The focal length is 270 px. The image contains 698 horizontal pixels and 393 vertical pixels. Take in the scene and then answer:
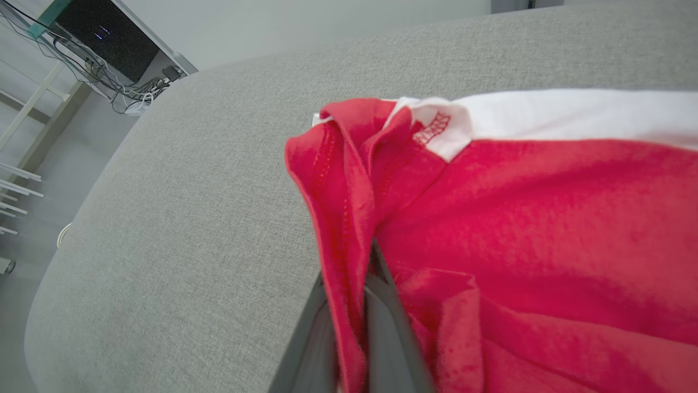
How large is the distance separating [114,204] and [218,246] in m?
0.224

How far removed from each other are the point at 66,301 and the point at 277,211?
0.281m

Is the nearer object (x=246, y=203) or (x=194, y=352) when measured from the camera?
(x=194, y=352)

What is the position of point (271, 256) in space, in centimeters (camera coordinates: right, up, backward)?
(-5.7, -4.5, -20.2)

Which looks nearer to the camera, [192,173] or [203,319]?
[203,319]

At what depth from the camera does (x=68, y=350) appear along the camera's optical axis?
0.247m

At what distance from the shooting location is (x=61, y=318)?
0.897 feet

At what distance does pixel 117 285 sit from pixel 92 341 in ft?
0.169

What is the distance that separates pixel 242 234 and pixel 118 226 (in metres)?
0.200

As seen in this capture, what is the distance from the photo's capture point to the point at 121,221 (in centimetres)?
30.9

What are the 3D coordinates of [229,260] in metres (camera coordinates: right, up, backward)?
(-0.094, -0.051, -0.215)

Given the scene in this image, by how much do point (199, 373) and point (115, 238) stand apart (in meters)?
0.212

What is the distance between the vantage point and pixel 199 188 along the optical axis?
27.8cm

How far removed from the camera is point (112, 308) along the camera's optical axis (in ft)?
0.804

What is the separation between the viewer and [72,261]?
0.320 m

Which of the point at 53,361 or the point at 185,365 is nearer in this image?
the point at 185,365

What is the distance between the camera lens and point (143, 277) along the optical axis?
246 millimetres

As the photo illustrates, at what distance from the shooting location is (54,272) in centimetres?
32.8

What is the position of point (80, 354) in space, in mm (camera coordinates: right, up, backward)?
(-247, -146, -237)

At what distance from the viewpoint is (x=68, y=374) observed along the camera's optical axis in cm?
23.3

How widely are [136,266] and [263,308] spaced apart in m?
0.165
